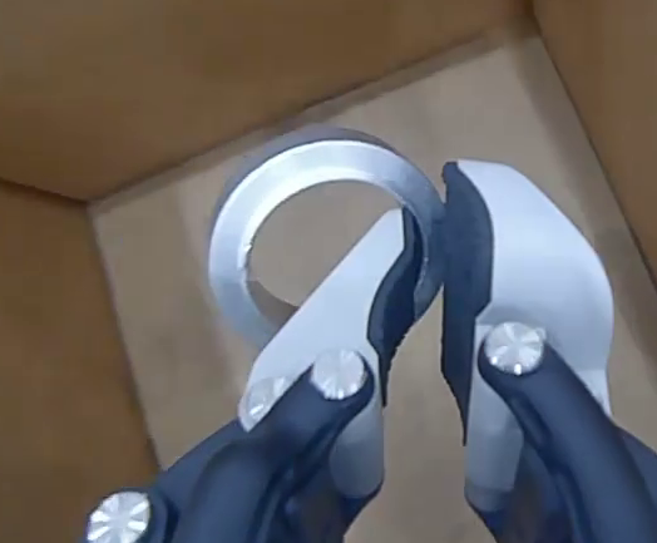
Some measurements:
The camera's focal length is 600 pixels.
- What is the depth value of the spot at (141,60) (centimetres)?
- The spot at (141,60) sits about 19 centimetres away.
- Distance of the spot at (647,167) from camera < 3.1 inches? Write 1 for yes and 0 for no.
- 0
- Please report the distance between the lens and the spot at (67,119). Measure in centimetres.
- That's 21 centimetres.
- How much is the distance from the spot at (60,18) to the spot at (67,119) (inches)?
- That's roughly 2 inches.
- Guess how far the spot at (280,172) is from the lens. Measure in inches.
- 5 inches from the camera.
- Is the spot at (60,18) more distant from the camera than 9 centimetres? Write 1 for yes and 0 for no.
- 1
